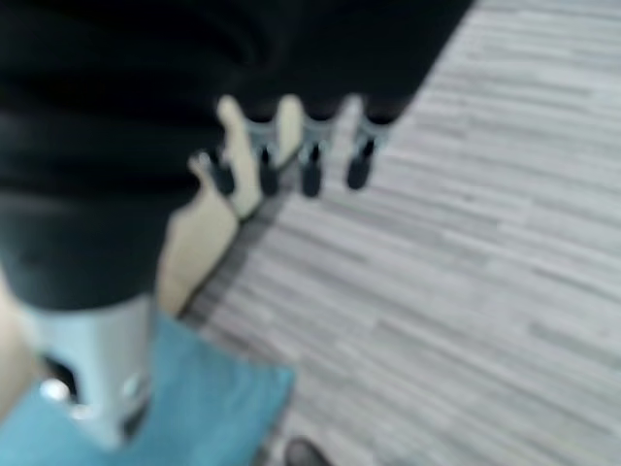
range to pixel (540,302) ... 0.556 meters.
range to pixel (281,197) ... 0.824 meters.
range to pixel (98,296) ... 0.075 meters.
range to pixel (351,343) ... 0.597 meters.
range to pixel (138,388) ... 0.113 meters.
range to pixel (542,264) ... 0.587 meters.
